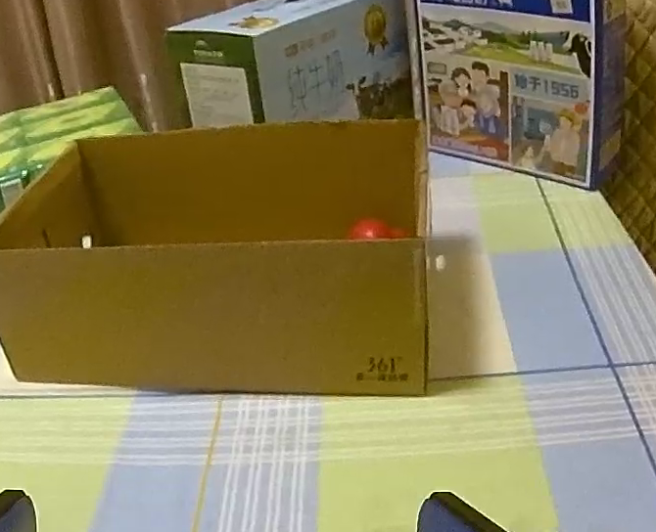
Report the depth value at the box at pixel (220, 317). Use millimeters. Tell me briefly. 500 mm or so.
How far away does the spot at pixel (450, 525) sit from the point where this was shot, in millimeters? Tell me briefly. The depth is 111 mm.
Find the distance between the spot at pixel (188, 17) and the camera. Use millimeters. Tell me briefly. Depth: 1646 mm.
Is the spot at pixel (34, 268) nearer the camera than the spot at pixel (447, 107) is? Yes
farther from camera: the spot at pixel (38, 367) than the spot at pixel (305, 472)? Yes
How far off is the spot at pixel (374, 259) from whoever took this picture, in millimeters? Tell me briefly. Estimated at 462 mm.
how far is it the box at pixel (220, 317) to the spot at pixel (38, 367)
Use millimeters. Tell me briefly. Straight line: 172 mm.
